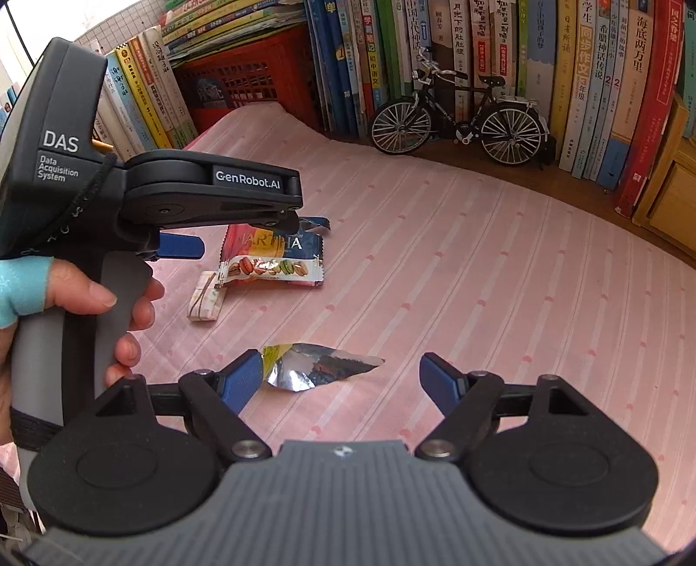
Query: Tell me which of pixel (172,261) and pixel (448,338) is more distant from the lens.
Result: pixel (172,261)
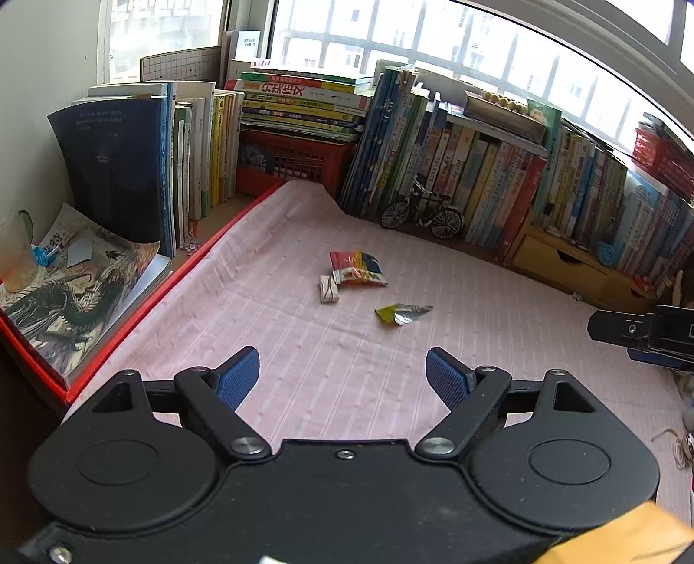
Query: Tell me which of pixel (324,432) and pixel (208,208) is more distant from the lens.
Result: pixel (208,208)
